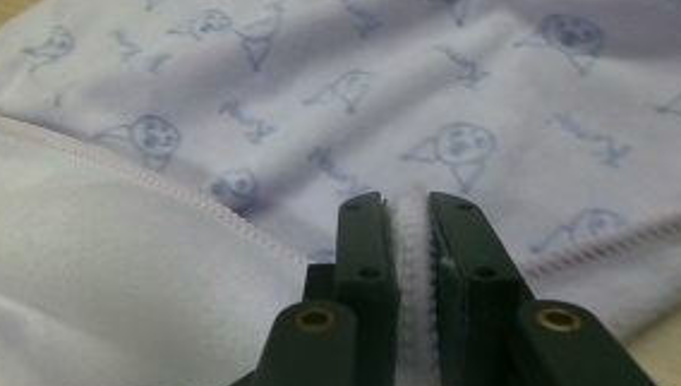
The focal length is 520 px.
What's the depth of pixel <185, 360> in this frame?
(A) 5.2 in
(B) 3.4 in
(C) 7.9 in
(A) 5.2 in
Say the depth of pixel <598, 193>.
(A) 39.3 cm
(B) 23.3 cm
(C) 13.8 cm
(C) 13.8 cm
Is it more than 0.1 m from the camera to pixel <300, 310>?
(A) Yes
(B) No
(B) No
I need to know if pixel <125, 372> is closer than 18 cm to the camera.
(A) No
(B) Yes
(B) Yes
